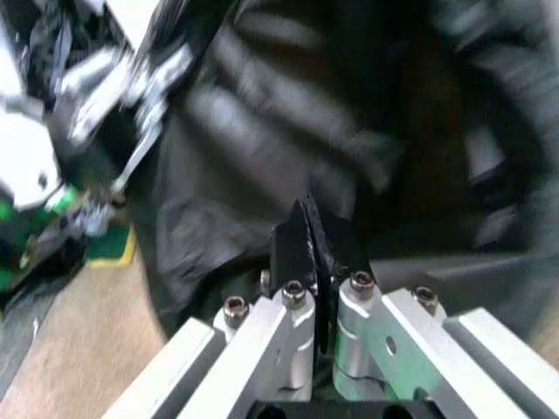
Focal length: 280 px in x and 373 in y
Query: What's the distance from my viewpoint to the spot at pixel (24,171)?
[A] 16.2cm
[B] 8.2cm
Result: A
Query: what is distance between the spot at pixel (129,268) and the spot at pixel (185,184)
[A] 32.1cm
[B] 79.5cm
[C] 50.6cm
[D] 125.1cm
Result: C
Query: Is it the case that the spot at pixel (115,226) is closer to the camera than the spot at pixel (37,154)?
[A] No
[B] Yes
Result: A
